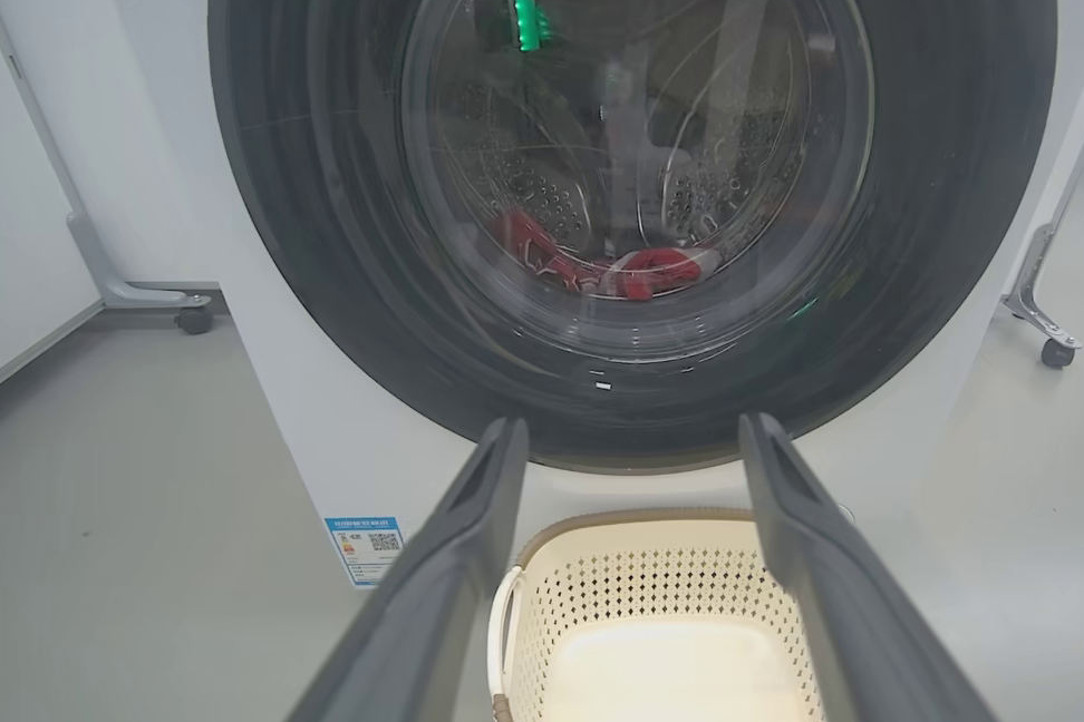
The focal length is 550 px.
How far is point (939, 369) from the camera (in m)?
0.439
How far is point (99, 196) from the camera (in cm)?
86.9
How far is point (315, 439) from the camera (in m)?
0.439
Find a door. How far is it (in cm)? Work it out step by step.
Position in the image: (948, 224)
Opposite edges: (247, 207), (1016, 207)
Size in pixels = 1016 - 247 = 769 px
True size: about 45.5 cm
Distance from the camera = focal length * true size / size in pixels = 550 * 45.5 / 769 = 32.5 cm
